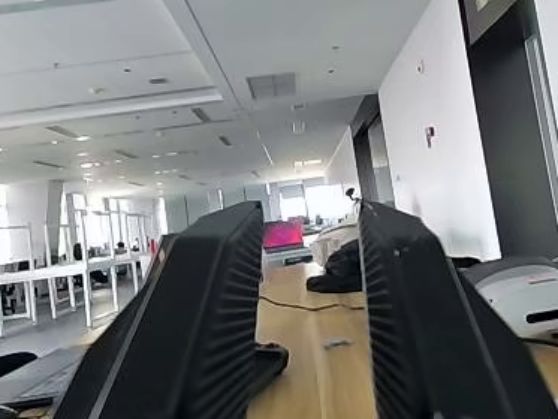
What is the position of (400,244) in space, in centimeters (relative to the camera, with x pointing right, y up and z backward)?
(1.9, -0.5, -6.8)

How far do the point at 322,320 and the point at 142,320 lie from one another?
88.0cm

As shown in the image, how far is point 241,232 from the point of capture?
0.252 feet

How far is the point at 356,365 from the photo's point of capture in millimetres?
617

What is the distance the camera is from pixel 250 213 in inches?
3.34

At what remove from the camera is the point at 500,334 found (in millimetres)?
59

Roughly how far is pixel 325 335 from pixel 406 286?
2.500ft

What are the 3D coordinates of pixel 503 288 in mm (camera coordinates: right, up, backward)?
(306, -107, -594)

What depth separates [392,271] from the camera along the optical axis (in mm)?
65

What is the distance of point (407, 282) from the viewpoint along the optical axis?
2.49 inches

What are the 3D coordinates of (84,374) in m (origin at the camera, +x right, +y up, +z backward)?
(-0.025, -0.021, -0.063)

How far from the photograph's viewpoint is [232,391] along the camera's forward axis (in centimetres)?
6.7

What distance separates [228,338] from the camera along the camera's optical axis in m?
0.066

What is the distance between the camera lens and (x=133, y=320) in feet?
0.212
